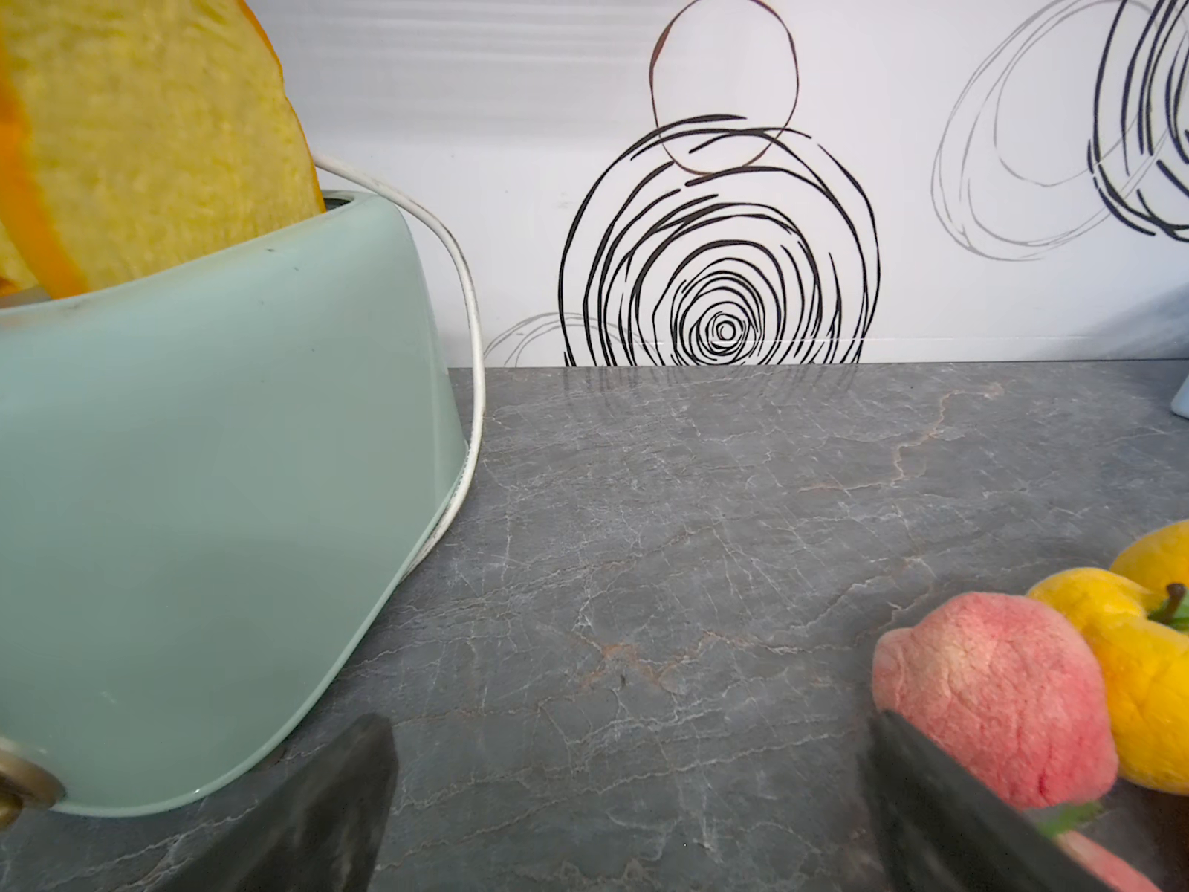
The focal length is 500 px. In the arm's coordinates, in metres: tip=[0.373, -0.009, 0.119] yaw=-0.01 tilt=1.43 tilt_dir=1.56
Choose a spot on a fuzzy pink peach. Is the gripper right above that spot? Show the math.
Fuzzy pink peach: at (998, 696)
Spot straight below the gripper: below the image
Error right in the image ~ 0.119 m
Error up in the image ~ 0.039 m
Image right, in the arm's axes = (cos(yaw), sin(yaw)) = (cos(-0.01), sin(-0.01)) = (1.000, -0.010)
Image up, in the arm's axes = (-sin(yaw), cos(yaw)) = (0.010, 1.000)
Move = error right * image right + error up * image up = 0.119 * (1.000, -0.010) + 0.039 * (0.010, 1.000) = (0.119, 0.038) m
Target = tip + move = (0.373, -0.009) + (0.119, 0.038) = (0.492, 0.029) m
Length of the move = sqrt(0.119**2 + 0.038**2) = 0.125 m
Lined up (within 0.02 m)? 0.125 >= 0.02, so no
